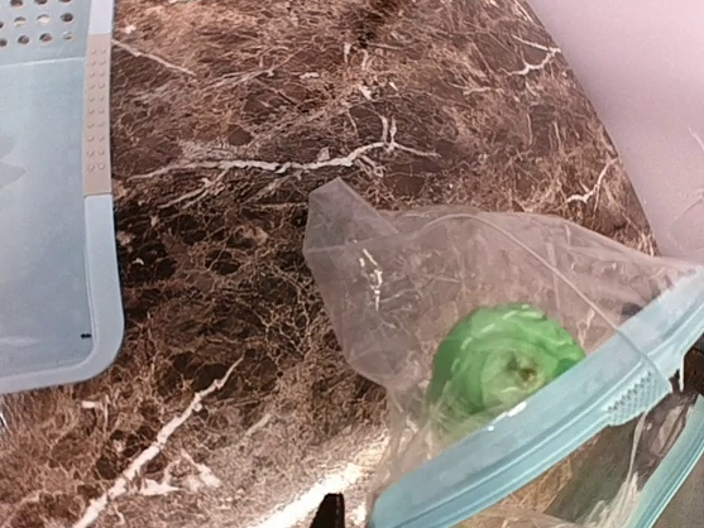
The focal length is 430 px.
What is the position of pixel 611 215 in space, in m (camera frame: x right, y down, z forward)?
(0.312, -0.061, 0.457)

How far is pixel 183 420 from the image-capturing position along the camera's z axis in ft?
0.68

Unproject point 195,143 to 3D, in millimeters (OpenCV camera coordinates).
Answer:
(-96, -75, 248)

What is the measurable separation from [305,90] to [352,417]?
0.738 ft

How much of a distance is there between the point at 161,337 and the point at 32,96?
0.561 ft

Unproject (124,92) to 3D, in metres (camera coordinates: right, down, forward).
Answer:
(-0.143, -0.109, 0.233)

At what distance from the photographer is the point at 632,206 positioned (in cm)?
49.9

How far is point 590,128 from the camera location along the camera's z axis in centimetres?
49.3

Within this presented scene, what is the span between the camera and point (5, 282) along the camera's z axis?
176mm

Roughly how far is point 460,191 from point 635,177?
0.42m

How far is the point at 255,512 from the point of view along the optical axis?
0.686ft

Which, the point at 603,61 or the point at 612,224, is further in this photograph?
the point at 603,61

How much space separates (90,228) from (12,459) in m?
0.14

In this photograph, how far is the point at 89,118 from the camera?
142 mm

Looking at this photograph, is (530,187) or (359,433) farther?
(530,187)

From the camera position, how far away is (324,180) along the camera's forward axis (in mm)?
284

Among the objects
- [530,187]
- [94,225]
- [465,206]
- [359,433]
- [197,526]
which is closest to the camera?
[94,225]

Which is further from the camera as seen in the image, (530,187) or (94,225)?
(530,187)

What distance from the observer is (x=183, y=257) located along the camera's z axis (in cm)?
22.9

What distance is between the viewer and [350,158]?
298mm

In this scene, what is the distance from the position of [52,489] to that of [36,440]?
27mm

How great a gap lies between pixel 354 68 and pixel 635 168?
1.621ft

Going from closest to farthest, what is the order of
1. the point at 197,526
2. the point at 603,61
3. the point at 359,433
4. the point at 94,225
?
1. the point at 94,225
2. the point at 197,526
3. the point at 359,433
4. the point at 603,61
